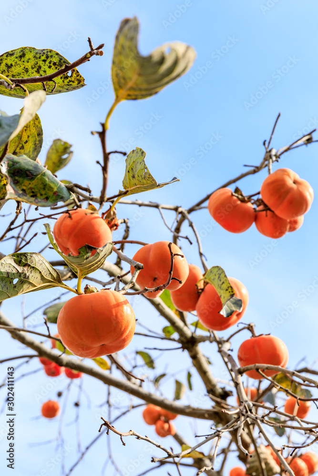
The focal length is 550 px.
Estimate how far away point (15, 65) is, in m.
0.594
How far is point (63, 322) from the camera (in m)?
0.521
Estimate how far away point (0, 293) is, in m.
0.509
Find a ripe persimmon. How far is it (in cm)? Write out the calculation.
Location: (97, 323)
Endpoints: (58, 332), (134, 315)
Span in pixels = sqrt((134 - 58)^2 + (332 - 315)^2) = 78 px
True span ≈ 7.3 cm
Depth = focal length * true span / span in pixels = 550 * 7.3 / 78 = 51.5 cm
